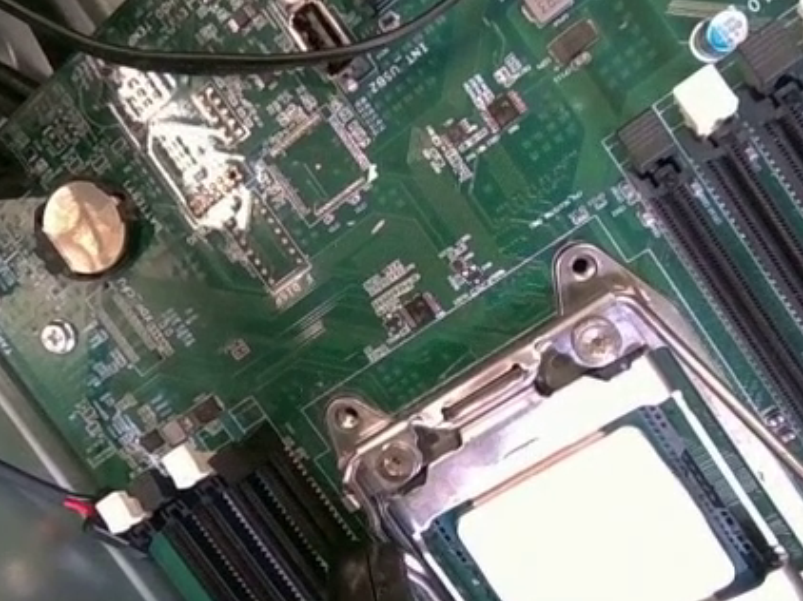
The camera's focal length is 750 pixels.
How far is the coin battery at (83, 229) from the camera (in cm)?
16.1
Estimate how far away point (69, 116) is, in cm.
16.1
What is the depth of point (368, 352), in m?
0.157
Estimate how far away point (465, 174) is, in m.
0.143
